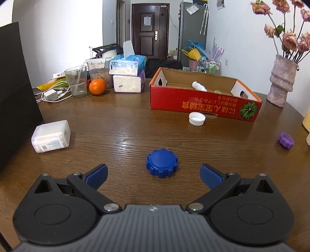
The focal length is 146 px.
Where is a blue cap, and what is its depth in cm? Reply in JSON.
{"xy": [162, 163], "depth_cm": 22.5}
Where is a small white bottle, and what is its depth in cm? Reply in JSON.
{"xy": [199, 86], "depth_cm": 50.2}
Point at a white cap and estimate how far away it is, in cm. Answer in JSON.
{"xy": [197, 119], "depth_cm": 34.0}
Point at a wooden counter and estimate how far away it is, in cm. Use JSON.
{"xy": [120, 124], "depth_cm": 34.1}
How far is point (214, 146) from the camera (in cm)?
28.3
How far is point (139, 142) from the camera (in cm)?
29.1
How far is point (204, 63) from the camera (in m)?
1.876
